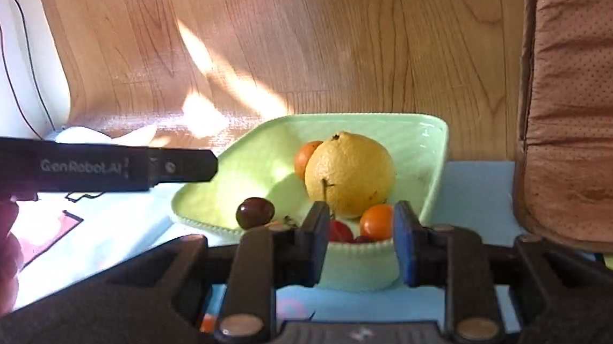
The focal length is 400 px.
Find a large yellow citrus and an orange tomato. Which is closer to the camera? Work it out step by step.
Large yellow citrus: pixel (350, 172), depth ≈ 27.2 cm
Orange tomato: pixel (377, 221), depth ≈ 23.7 cm
Comparison: 23.7 < 27.2
Closer: orange tomato
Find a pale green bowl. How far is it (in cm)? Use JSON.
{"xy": [423, 143], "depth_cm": 32.8}
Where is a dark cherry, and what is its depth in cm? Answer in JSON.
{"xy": [254, 212], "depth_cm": 28.1}
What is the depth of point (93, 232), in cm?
30.9
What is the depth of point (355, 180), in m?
0.272
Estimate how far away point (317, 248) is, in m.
0.105
